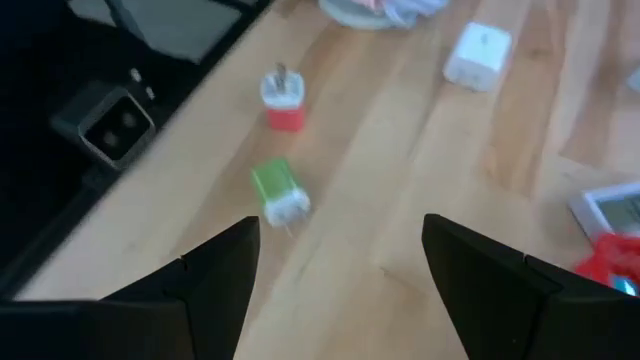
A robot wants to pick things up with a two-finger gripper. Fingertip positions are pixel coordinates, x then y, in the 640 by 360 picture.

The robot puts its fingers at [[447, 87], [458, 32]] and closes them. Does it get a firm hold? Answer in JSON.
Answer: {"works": true}

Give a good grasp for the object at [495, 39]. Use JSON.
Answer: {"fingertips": [[439, 53], [508, 74]]}

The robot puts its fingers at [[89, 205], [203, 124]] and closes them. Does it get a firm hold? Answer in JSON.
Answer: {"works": false, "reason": "misses"}

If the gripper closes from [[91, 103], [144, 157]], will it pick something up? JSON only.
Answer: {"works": true}

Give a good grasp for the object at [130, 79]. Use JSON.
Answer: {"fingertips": [[74, 163], [164, 86]]}

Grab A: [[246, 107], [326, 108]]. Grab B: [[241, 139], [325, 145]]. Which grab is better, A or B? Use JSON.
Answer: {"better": "A", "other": "misses"}

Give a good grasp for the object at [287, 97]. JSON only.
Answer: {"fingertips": [[252, 107], [320, 106]]}

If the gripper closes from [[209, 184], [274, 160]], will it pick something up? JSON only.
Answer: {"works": false, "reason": "slips"}

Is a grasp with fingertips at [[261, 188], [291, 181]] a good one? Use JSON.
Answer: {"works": false, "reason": "too_narrow"}

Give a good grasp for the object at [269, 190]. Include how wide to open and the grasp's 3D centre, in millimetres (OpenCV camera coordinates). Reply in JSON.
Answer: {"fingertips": [[246, 211], [312, 183]], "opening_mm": 49, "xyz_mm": [-27, 14, 225]}

